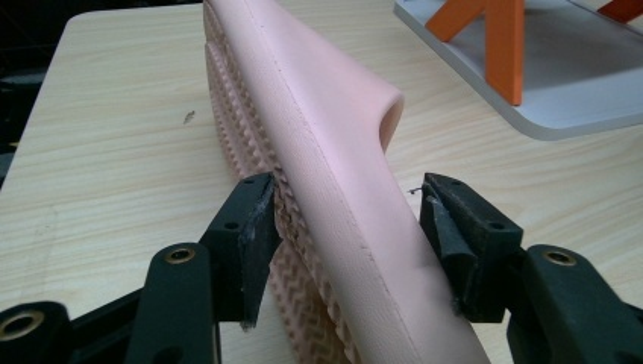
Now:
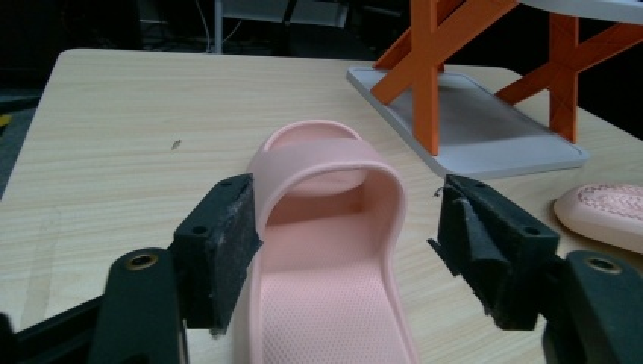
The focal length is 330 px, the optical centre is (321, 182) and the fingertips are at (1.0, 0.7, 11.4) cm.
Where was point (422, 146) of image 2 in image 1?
[498, 94]
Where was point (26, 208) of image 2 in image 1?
[21, 210]
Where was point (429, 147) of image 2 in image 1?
[509, 95]
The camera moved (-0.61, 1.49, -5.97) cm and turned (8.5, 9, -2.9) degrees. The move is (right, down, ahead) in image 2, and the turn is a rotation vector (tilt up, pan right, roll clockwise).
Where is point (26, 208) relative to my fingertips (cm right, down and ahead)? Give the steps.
In image 1: (21, 210)
Lens distortion: small
Corrected for the turn = (21, 210) rotated by (-8.5, -9, 2.9) degrees = (-102, 250)
Shift in x = -102 - 26 = -128 px
Pixels from centre = -102 - 321 = -423 px
Depth = (focal length · move right - pixels from centre · move ahead) / shift = (330 · (-0.61) - (-423) · (-5.97)) / (-128) = (-201.3 - 2525.31) / (-128) = -2726.61 / (-128) = 21.3 cm
Right of the camera ≈ -19.2 cm
Down from the camera ≈ 1.7 cm
From the fingertips = (right, down, depth) - fingertips = (-19.2, 1.7, 21.3) - (1.0, 0.7, 11.4) = (-20.2, 1.0, 9.9) cm
Would the fingertips close on that exact spot? no
